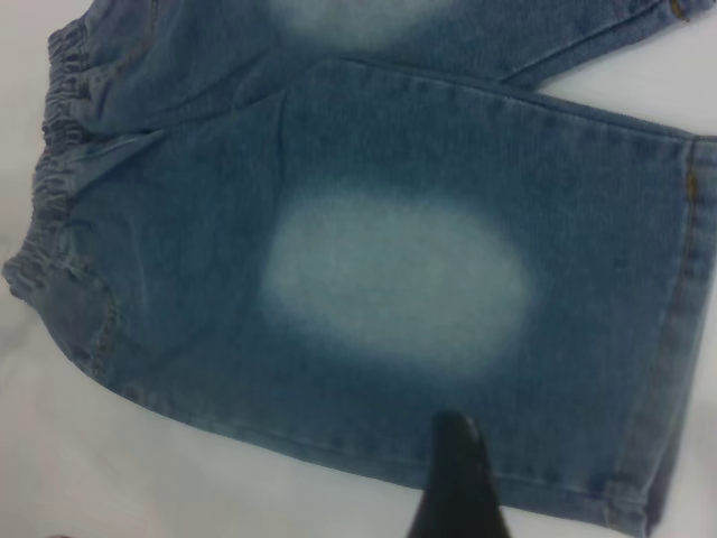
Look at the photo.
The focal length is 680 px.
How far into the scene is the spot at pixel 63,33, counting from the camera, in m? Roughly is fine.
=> 0.57 metres
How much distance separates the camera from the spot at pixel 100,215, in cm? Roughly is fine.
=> 52 centimetres
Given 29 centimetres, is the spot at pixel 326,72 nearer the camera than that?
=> no
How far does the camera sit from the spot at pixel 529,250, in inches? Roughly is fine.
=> 14 inches
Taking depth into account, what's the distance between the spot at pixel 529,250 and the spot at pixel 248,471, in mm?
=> 222 millimetres
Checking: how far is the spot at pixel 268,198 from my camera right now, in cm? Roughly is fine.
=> 45 centimetres
